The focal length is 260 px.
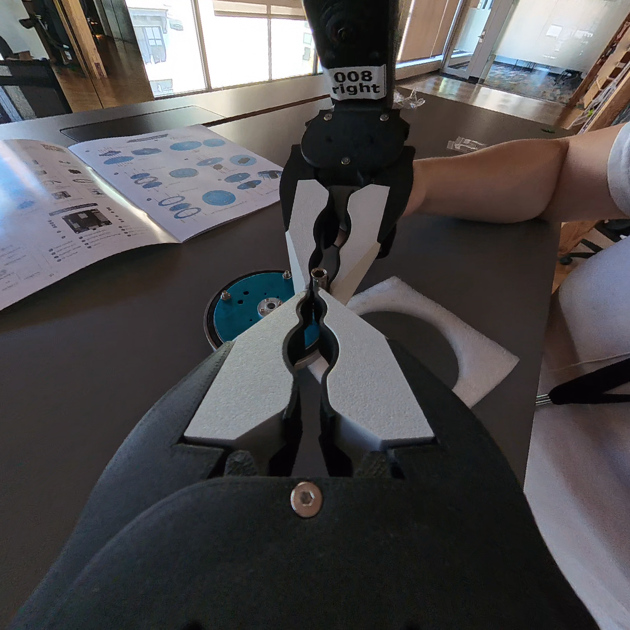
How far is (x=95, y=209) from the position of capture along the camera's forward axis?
267 mm

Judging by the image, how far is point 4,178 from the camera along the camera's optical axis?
11.08 inches

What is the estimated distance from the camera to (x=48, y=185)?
0.919 ft

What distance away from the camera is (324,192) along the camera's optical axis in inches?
7.23

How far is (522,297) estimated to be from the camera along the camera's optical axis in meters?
0.27

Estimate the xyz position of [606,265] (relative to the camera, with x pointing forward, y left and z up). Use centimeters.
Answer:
(24.6, -27.1, 4.6)

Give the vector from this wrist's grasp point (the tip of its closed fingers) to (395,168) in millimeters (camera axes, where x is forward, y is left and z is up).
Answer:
(26, -55, 85)

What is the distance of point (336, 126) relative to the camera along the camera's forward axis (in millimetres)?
189

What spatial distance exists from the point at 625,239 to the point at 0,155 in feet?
2.20

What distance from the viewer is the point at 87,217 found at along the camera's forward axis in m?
0.26

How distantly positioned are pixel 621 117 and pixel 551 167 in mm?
5335

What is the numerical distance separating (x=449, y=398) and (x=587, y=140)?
0.42 m

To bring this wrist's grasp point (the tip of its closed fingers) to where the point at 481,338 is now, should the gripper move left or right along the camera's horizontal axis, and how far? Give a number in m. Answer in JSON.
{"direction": "right", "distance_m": 0.122}

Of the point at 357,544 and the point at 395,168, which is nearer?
the point at 357,544

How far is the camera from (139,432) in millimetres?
66

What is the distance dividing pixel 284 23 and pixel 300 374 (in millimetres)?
5503

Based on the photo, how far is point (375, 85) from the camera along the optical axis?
0.17 m

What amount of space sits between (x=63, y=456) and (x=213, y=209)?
0.26 meters

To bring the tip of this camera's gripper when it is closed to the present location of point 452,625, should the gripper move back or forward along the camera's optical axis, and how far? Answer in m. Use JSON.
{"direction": "back", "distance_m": 0.116}

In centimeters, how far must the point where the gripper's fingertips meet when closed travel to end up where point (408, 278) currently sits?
15.4

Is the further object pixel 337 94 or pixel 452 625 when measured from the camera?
pixel 337 94

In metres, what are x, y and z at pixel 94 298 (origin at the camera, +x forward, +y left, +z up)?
(0.215, 0.179, 0.014)

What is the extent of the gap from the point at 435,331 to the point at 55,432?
27.0cm

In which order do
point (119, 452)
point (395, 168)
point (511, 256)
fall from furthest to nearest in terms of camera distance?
point (511, 256), point (395, 168), point (119, 452)

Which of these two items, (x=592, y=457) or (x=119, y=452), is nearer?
(x=119, y=452)

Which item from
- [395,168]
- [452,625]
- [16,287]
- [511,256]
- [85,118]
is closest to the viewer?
[452,625]

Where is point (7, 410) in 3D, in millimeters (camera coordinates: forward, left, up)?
(156, 182, -57)
